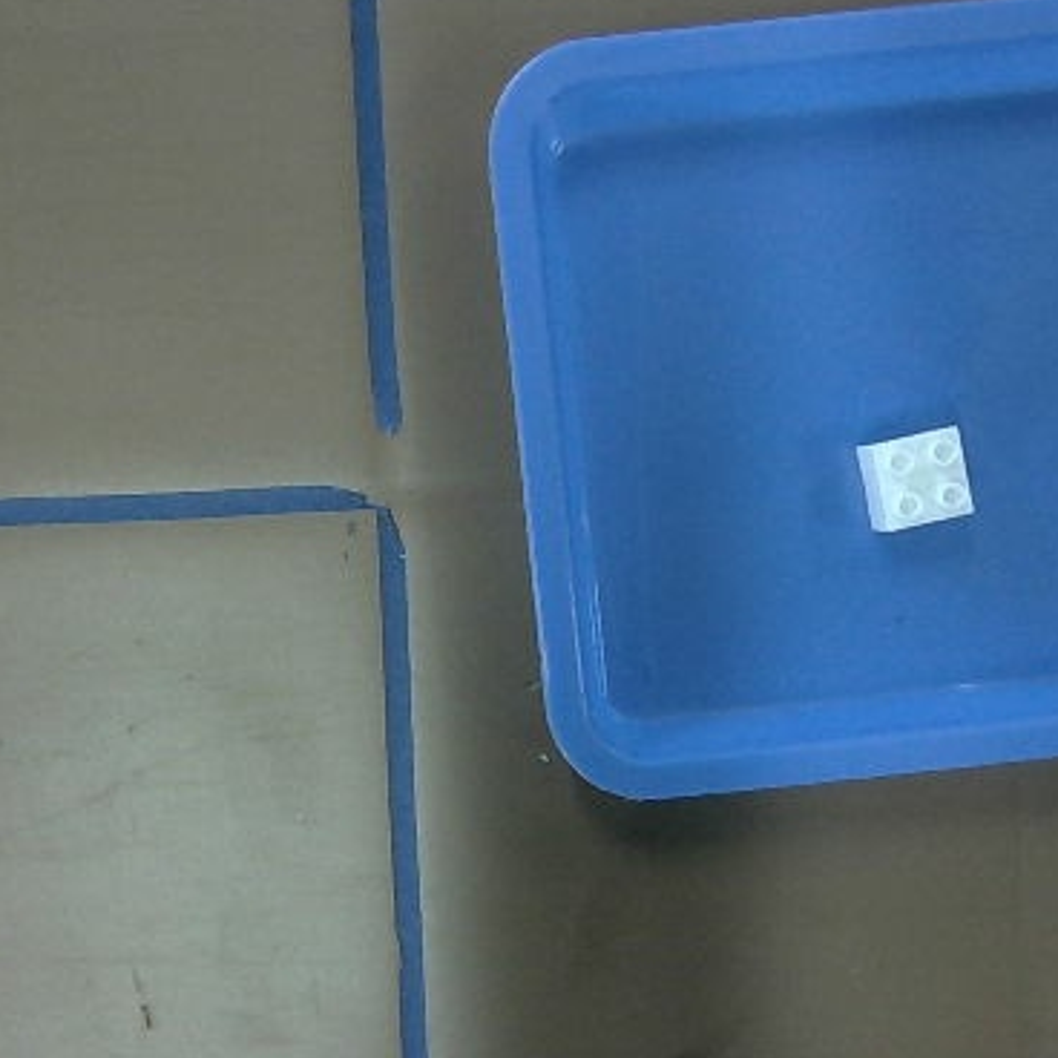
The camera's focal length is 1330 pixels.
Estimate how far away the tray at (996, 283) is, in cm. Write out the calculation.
True size ≈ 26.5 cm
Edge pixels: (935, 6), (1010, 759)
Apparent size = √((1010 - 935)² + (759 - 6)²) = 757 px
Depth = focal length × true size / apparent size = 1330 × 26.5 / 757 = 46.6 cm
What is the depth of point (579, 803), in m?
0.510
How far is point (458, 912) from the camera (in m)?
0.513
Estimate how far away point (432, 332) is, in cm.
49.5
